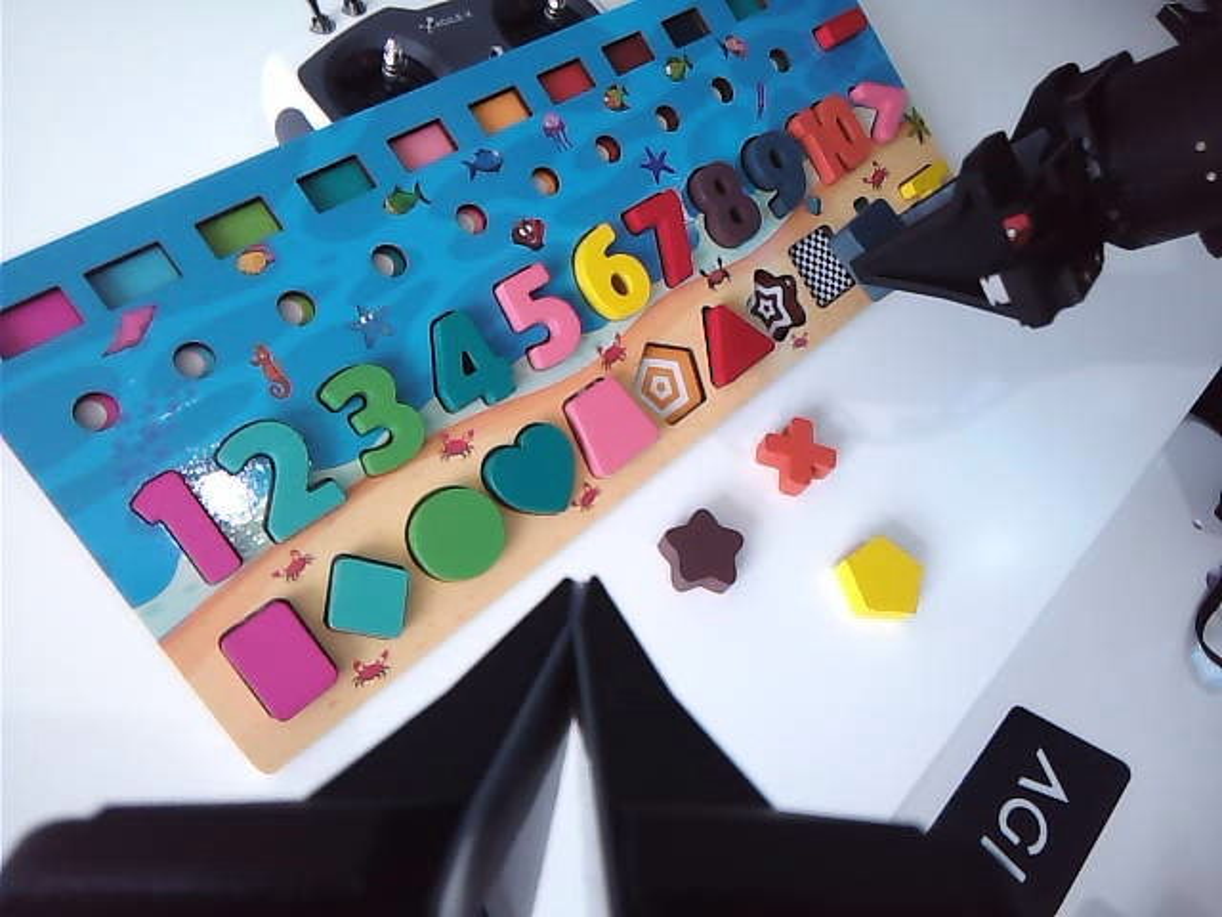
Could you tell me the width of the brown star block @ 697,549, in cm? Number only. 3.2
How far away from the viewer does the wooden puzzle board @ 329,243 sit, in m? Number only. 0.313
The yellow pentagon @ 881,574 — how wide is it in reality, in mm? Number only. 36
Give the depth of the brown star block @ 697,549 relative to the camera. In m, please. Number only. 0.348
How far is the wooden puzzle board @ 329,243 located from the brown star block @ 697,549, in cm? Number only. 18.1
